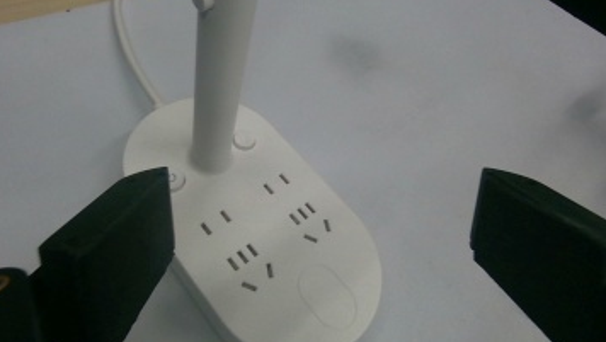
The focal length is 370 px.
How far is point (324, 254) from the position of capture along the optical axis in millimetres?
209

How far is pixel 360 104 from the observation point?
32.7 centimetres

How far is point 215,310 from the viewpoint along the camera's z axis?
0.178 metres

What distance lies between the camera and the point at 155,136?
21.9cm

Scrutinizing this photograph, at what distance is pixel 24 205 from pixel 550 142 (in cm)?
43.6

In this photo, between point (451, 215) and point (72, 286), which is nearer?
point (72, 286)

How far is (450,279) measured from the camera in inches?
10.09

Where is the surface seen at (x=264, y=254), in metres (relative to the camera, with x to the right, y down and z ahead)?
(-0.021, 0.045, 0.199)

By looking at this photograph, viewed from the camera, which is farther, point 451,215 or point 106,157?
point 451,215

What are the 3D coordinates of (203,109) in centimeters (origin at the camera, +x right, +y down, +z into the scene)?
(-4.8, -2.9, 17.5)

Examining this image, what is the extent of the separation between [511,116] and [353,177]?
0.662 feet

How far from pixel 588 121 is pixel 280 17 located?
0.344 metres

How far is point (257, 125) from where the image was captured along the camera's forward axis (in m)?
0.244

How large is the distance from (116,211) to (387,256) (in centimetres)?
21.0

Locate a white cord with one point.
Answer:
(128, 41)

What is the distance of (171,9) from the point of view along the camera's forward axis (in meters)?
0.331

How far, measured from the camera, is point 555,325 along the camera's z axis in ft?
0.250

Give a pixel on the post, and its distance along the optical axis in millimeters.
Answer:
(222, 67), 151 millimeters
